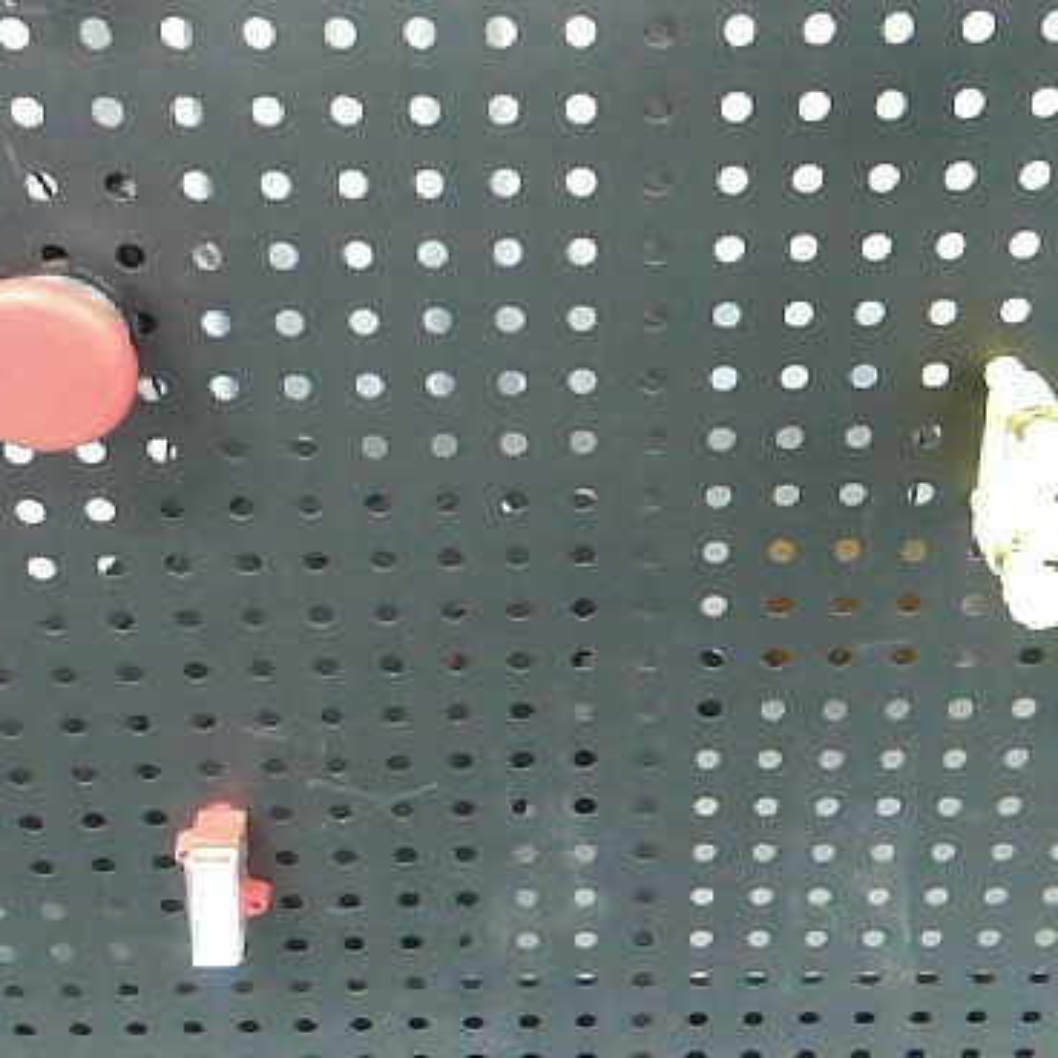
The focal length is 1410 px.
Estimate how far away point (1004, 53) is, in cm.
28.5
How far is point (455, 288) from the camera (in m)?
0.304
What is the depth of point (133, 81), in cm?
28.2
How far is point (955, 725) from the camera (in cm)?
36.1
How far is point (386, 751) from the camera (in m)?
0.361
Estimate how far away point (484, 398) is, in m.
0.317
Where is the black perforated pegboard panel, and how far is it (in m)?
(326, 401), 0.315 m
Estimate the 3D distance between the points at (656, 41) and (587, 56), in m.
0.014
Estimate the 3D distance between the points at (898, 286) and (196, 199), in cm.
15.0
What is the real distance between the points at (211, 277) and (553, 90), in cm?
8.3
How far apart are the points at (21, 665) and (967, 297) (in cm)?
24.1
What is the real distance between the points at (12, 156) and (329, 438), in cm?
8.9
